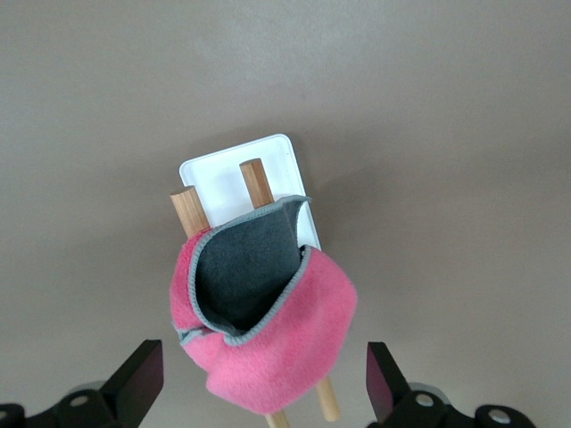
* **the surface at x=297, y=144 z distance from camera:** 32.0 centimetres
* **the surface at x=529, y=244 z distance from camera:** 37.0 centimetres
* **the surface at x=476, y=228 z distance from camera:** 36.0 centimetres
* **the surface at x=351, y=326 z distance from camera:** 39.7 centimetres
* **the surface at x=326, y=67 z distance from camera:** 29.7 centimetres
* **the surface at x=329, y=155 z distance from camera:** 32.5 centimetres
